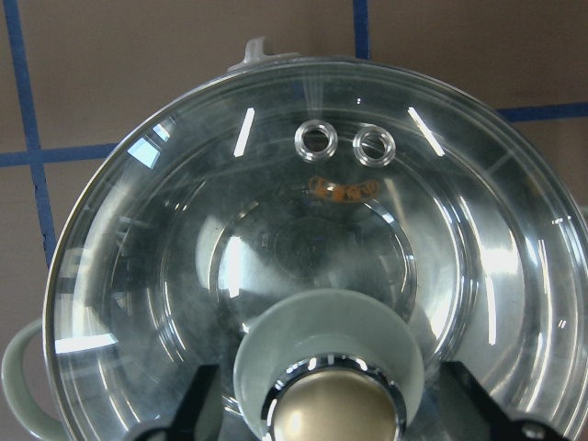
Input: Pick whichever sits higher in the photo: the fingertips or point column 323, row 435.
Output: the fingertips
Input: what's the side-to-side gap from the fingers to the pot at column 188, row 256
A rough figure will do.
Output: 72 millimetres to the left
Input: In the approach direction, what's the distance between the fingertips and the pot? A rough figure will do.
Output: 80 millimetres
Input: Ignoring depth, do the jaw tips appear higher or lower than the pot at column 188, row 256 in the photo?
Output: lower
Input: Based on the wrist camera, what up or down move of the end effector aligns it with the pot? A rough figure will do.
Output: 31 millimetres up
